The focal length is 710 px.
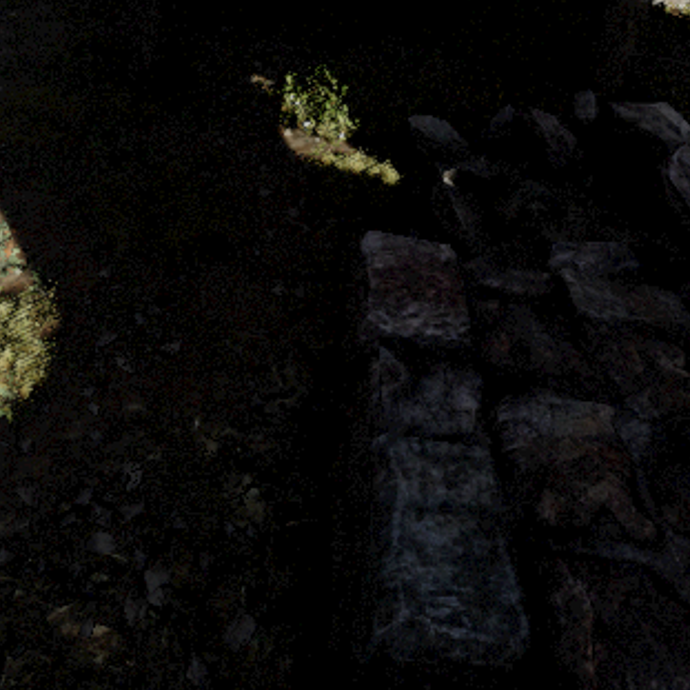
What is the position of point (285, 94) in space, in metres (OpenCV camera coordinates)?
(-0.55, -2.33, 6.24)

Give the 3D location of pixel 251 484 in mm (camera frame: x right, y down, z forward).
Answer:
(-501, 710, 3917)

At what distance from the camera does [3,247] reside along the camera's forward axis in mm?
4851

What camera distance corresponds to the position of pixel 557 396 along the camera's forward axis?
3.37m

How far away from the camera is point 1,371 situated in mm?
4033

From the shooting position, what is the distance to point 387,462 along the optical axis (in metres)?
2.75

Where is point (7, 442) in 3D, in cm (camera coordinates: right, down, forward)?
(-183, 50, 393)

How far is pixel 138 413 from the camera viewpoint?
4154 millimetres

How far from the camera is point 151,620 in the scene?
345cm

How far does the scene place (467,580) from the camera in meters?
2.48

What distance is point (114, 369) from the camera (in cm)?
423

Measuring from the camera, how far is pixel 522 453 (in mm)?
3052
